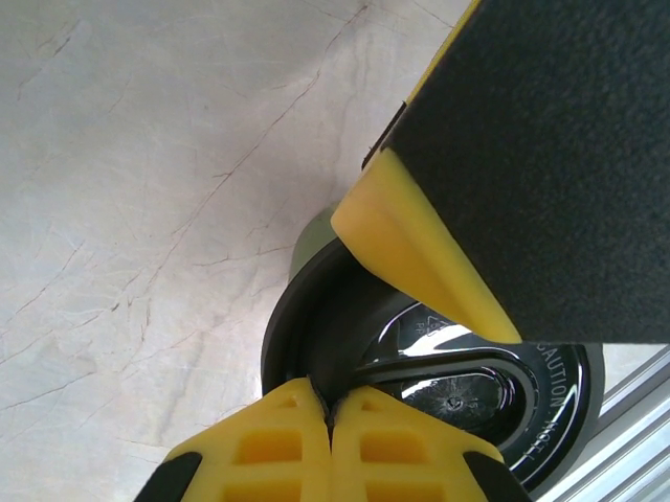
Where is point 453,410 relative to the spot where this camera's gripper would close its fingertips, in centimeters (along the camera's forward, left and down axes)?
(1.0, -3.0, 0.4)

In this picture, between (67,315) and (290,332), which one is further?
(67,315)

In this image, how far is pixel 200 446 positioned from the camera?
65mm

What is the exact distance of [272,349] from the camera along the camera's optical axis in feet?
0.31

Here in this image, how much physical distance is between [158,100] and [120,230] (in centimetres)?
5.9

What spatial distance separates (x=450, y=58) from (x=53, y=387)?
22.2cm

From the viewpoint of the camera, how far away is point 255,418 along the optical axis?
0.07 m

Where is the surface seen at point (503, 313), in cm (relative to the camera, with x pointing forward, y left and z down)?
(5.6, -2.4, 0.8)

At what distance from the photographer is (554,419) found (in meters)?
0.11

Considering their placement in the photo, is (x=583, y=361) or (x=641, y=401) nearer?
(x=583, y=361)

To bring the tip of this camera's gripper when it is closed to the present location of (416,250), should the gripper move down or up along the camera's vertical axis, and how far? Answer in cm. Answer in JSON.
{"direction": "up", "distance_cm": 3.5}

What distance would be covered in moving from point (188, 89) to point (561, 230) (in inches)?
6.62

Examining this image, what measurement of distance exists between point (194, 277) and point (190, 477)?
0.14 metres

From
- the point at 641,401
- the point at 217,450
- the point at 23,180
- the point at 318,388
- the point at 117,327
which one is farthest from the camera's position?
the point at 641,401

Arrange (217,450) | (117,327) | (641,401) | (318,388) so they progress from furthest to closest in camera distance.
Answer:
(641,401)
(117,327)
(318,388)
(217,450)

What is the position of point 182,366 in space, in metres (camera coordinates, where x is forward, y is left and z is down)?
(0.203, 0.073, 0.057)

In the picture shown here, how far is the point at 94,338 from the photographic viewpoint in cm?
19.0

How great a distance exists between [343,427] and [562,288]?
42mm

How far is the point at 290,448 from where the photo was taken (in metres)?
0.07

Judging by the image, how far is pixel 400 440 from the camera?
0.07m

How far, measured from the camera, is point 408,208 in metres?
0.05

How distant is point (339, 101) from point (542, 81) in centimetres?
16.0

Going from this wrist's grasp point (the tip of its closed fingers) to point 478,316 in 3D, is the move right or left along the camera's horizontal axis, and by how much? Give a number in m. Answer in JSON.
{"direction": "right", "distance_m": 0.020}

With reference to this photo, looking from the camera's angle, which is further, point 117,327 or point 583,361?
point 117,327

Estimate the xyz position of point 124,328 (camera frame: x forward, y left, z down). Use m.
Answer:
(0.192, 0.096, 0.036)

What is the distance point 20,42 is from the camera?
0.16m

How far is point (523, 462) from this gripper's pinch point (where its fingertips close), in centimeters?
5.8
